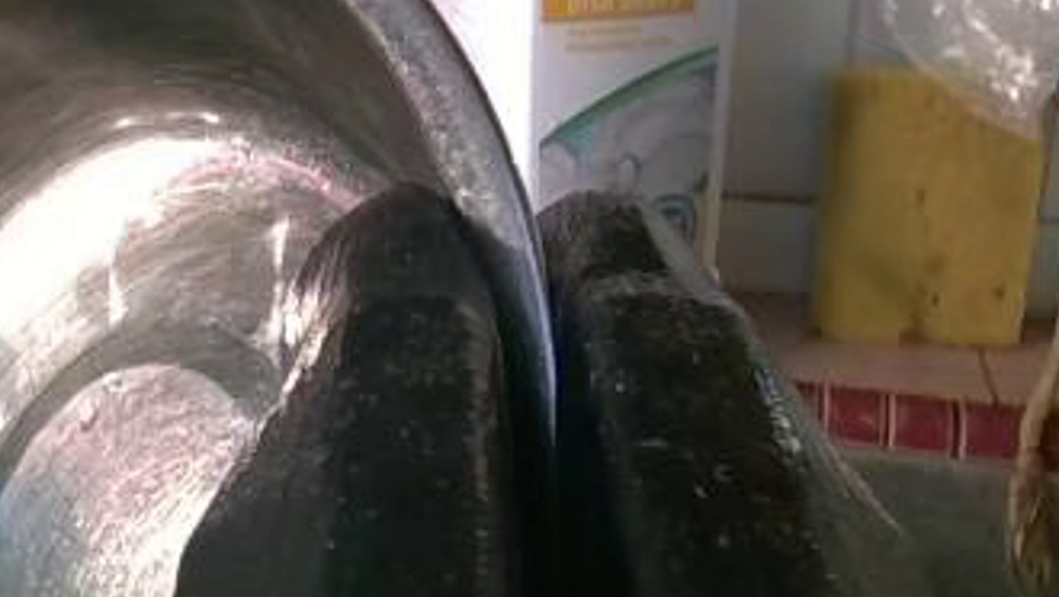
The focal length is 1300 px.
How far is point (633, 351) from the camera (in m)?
0.073
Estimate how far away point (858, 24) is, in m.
0.421
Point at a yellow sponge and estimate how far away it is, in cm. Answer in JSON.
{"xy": [932, 207], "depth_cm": 40.3}
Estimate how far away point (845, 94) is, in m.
0.407
